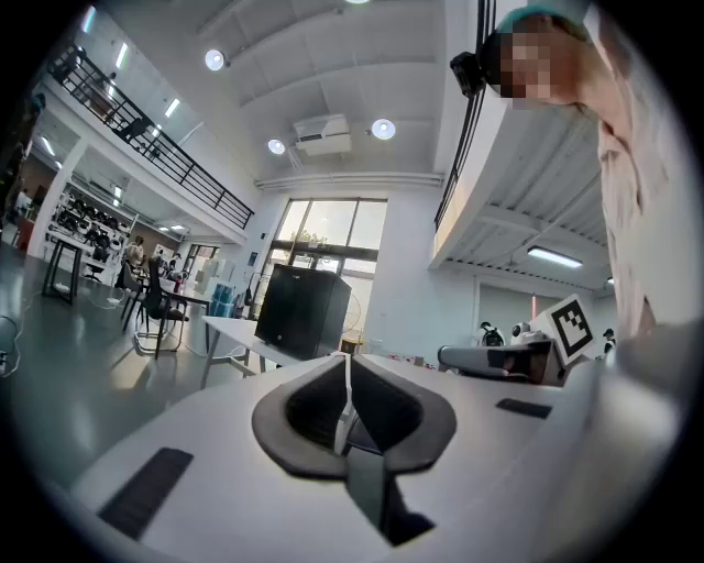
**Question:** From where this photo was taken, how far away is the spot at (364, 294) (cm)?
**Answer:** 413.1 cm

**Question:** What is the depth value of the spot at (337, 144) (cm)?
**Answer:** 395.9 cm

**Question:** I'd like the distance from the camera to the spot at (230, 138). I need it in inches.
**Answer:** 146.6 in

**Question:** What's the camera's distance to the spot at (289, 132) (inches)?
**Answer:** 166.0 in

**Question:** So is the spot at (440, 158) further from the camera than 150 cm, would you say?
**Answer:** yes

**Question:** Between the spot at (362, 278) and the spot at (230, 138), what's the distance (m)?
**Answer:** 6.205 m

